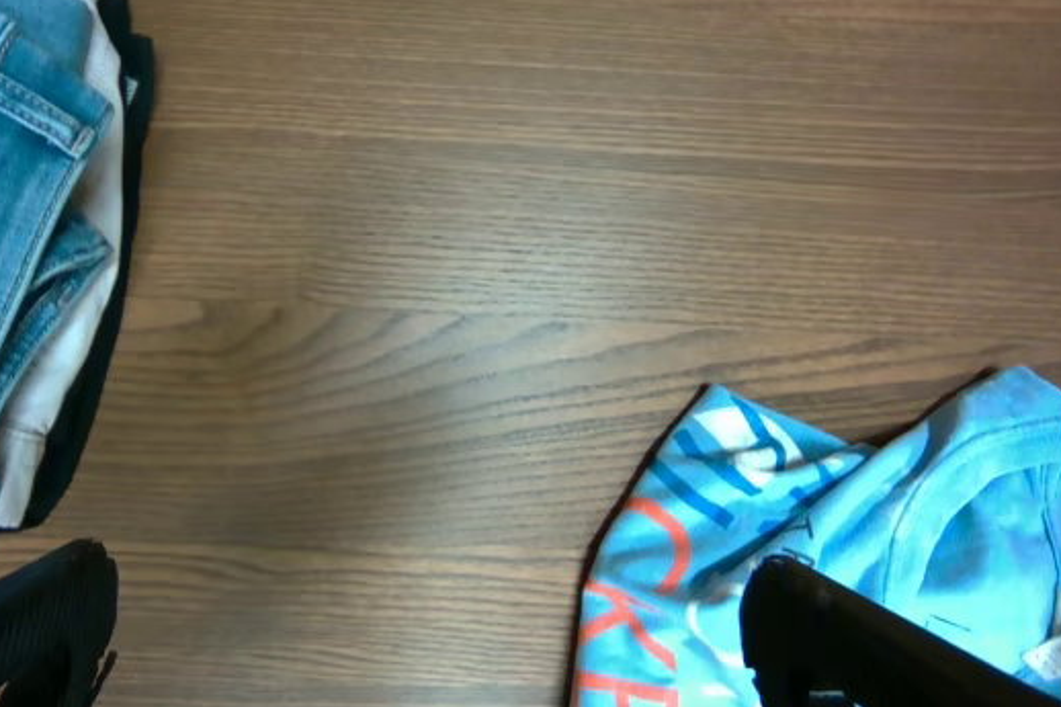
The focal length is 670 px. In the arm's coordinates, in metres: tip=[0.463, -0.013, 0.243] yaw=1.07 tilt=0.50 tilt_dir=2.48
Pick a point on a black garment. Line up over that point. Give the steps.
Black garment: pixel (66, 441)
Spot straight below the gripper: (389, 424)
Gap right in the image ~ -0.154 m
Gap up in the image ~ -0.008 m
Image right, in the arm's axes = (cos(yaw), sin(yaw)) = (cos(1.07), sin(1.07)) = (0.480, 0.877)
Image up, in the arm's axes = (-sin(yaw), cos(yaw)) = (-0.877, 0.480)
Move = gap right * image right + gap up * image up = -0.154 * (0.480, 0.877) + (-0.008) * (-0.877, 0.480) = (-0.067, -0.139) m
New position = tip + move = (0.463, -0.013) + (-0.067, -0.139) = (0.396, -0.152) m
Length of the move = sqrt((-0.067)**2 + (-0.139)**2) = 0.154 m
Lined up to begin with (within 0.02 m)? 0.154 >= 0.02, so no
